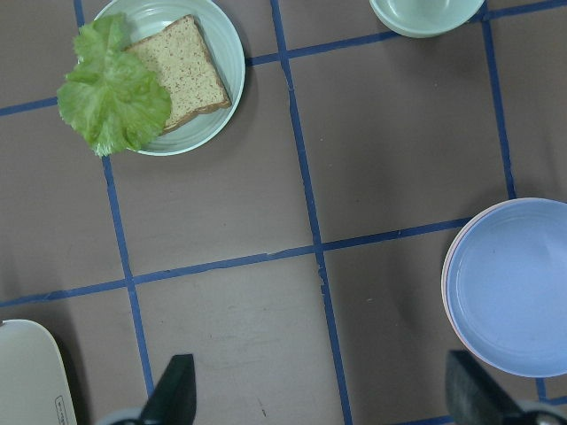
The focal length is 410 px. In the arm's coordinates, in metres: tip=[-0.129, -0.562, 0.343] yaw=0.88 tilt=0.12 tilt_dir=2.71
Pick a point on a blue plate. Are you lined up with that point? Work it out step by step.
Blue plate: at (505, 269)
Spot straight below the gripper: (307, 261)
Offset right in the image ≈ 0.240 m
Offset up in the image ≈ -0.013 m
Image right, in the arm's axes = (cos(yaw), sin(yaw)) = (cos(0.88), sin(0.88)) = (0.637, 0.771)
Image up, in the arm's axes = (-sin(yaw), cos(yaw)) = (-0.771, 0.637)
Move = offset right * image right + offset up * image up = 0.240 * (0.637, 0.771) + (-0.013) * (-0.771, 0.637) = (0.163, 0.177) m
Goal = tip + move = (-0.129, -0.562) + (0.163, 0.177) = (0.034, -0.385) m
Distance to move = sqrt(0.163^2 + 0.177^2) = 0.241 m
Lined up (within 0.02 m)? 0.241 >= 0.02, so no
